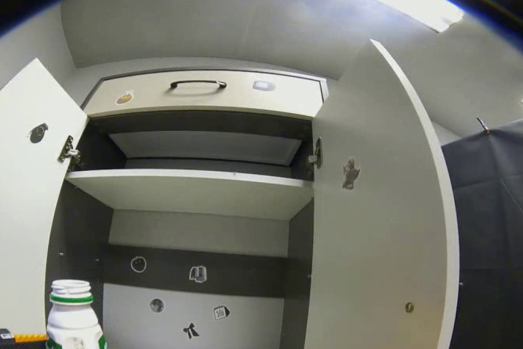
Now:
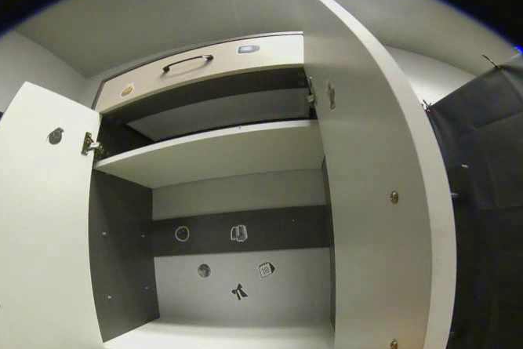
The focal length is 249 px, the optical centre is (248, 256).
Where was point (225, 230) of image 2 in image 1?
[184, 269]
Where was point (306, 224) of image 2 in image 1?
[266, 274]
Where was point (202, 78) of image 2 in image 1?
[208, 106]
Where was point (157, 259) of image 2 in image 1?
[107, 287]
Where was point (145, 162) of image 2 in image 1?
[121, 184]
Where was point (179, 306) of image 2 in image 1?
[126, 338]
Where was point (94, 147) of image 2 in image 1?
[72, 154]
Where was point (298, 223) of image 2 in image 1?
[258, 272]
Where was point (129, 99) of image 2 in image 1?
[125, 109]
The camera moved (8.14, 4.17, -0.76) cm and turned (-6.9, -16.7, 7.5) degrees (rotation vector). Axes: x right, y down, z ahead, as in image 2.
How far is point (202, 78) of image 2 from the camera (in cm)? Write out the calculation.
Match in image 1: (208, 106)
Lens distortion: too large to triangulate
Depth by eye: about 36.3 cm
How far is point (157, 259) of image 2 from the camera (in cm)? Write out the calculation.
Match in image 1: (107, 287)
Lens distortion: too large to triangulate
Depth by eye: about 68.9 cm
